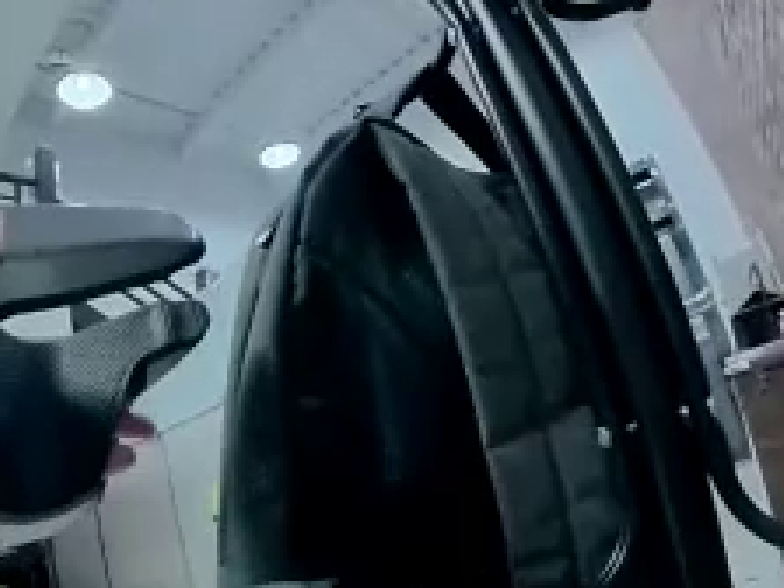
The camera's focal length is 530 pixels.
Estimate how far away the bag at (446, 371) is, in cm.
24.8
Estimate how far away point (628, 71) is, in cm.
451.4
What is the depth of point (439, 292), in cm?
24.6
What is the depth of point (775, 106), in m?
1.43
